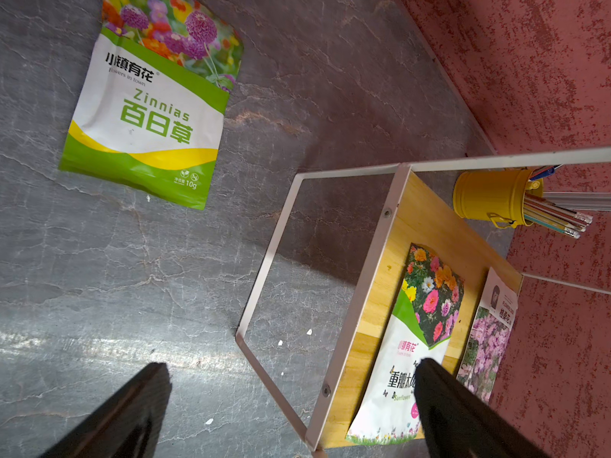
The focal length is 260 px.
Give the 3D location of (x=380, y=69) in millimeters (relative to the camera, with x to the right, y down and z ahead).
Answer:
(109, -222, 388)

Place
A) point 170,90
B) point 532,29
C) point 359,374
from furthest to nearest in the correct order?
point 532,29 → point 170,90 → point 359,374

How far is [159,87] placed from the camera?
0.223 metres

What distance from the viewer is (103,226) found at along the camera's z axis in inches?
8.65

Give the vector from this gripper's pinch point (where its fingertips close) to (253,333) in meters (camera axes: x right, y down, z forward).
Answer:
(-0.060, 0.073, 0.225)

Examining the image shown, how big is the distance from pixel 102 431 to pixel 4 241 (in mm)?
222

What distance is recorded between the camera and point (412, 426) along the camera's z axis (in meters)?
0.237

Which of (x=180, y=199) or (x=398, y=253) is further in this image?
(x=180, y=199)

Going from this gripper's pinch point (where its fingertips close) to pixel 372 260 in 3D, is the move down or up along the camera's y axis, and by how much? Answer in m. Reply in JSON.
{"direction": "up", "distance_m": 0.028}

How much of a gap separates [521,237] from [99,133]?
995mm

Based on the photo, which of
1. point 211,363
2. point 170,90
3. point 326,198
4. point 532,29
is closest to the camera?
point 170,90

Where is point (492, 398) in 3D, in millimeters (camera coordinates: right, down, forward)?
(491, 419, 714)

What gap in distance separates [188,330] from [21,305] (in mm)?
136

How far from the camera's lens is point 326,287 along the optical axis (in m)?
0.381

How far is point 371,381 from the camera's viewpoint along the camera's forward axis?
19.1 centimetres

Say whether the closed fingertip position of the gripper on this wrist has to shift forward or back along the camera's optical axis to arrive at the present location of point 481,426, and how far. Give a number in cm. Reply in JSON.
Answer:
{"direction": "back", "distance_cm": 2.9}

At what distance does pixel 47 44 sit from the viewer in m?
0.186

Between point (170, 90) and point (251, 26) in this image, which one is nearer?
point (170, 90)

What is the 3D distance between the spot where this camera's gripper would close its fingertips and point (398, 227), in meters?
0.135

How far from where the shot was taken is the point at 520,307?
739 millimetres

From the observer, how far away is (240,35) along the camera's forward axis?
268 mm

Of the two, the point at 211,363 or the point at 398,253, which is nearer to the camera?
the point at 398,253

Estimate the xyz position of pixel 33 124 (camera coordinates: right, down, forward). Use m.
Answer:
(-0.211, -0.076, 0.186)

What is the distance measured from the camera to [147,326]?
0.819ft

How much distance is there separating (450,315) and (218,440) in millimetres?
300

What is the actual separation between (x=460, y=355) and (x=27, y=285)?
0.403 meters

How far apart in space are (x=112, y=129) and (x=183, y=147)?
0.056m
